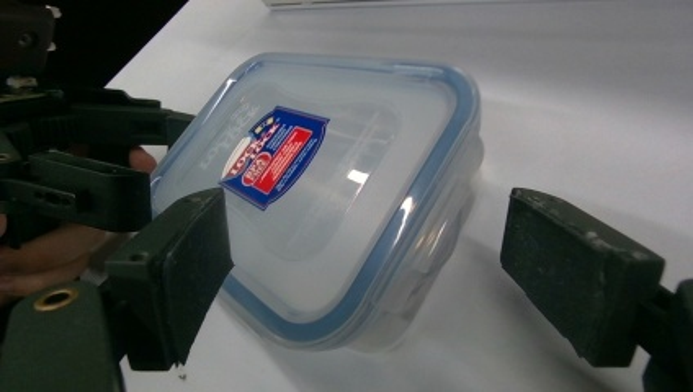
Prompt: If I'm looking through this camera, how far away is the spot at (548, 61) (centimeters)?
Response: 15.0 cm

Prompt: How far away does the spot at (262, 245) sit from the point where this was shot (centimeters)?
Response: 10.4 cm

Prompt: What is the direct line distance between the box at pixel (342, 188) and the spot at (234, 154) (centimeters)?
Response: 5.5 cm

